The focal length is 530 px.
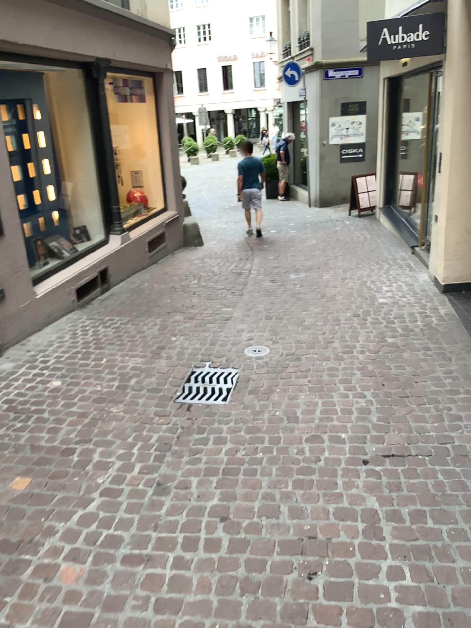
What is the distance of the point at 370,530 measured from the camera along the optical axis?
221cm

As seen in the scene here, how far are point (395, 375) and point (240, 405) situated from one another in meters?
1.10

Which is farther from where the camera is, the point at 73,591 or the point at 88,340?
the point at 88,340

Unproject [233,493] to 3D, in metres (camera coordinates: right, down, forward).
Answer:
(-0.01, 0.89, 2.53)

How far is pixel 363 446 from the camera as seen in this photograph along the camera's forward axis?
2.82m

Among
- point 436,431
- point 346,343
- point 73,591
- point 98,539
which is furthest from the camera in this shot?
point 346,343

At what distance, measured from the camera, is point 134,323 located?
16.4ft

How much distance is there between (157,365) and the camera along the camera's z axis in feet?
13.5

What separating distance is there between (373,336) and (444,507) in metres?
2.19

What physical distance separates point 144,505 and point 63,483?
1.56 ft

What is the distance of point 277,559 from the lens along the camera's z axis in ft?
6.90

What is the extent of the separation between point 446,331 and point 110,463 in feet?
9.67

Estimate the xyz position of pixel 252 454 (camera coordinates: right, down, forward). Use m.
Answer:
(0.10, 0.79, 2.85)

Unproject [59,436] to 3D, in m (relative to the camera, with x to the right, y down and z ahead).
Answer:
(-1.03, 0.76, 3.10)

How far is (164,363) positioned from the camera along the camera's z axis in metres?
4.16

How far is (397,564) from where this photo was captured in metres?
2.03

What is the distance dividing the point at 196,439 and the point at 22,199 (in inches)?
112

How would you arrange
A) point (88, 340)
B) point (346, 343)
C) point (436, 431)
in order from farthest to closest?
point (88, 340) > point (346, 343) > point (436, 431)

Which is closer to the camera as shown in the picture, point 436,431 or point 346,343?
point 436,431

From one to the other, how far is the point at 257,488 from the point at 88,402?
148 cm

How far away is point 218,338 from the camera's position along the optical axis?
15.1 ft

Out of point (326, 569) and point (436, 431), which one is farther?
point (436, 431)

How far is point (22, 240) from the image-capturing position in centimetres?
461
